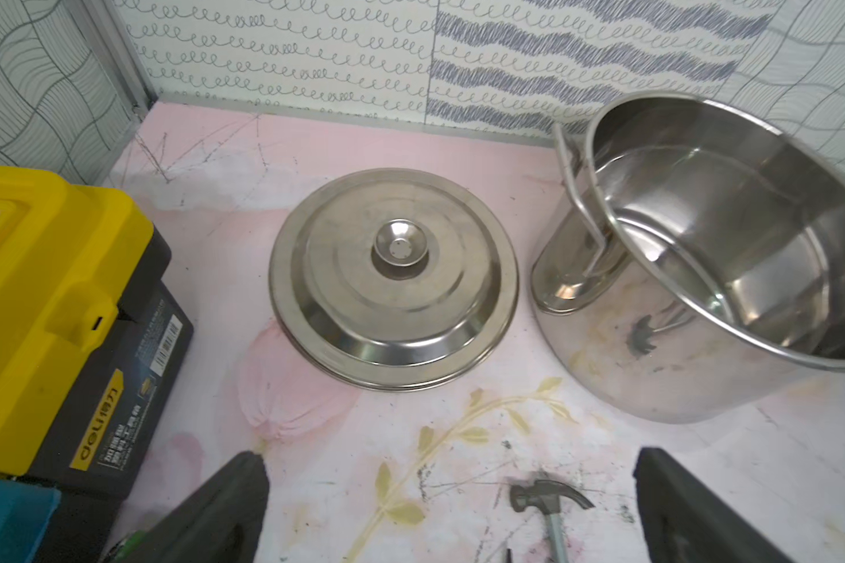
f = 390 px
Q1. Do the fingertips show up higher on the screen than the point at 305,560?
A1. yes

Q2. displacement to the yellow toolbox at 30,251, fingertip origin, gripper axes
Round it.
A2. left by 21 centimeters, then up by 0 centimeters, then forward by 11 centimeters

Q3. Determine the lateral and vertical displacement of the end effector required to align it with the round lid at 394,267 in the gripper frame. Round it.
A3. left by 6 centimeters, then down by 10 centimeters

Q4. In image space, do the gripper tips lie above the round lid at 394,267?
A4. no

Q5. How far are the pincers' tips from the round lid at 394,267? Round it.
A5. about 31 centimeters

